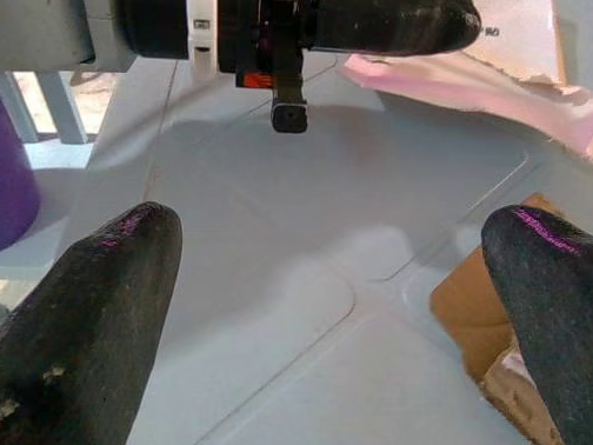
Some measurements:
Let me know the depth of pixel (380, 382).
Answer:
Estimated at 15.6 centimeters.
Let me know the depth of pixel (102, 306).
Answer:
Estimated at 6.6 centimeters.
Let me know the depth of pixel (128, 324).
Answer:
Estimated at 7.3 centimeters.
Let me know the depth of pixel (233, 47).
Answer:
Estimated at 17.5 centimeters.
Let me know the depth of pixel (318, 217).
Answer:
Estimated at 20.3 centimeters.
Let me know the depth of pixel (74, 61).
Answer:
Estimated at 17.3 centimeters.
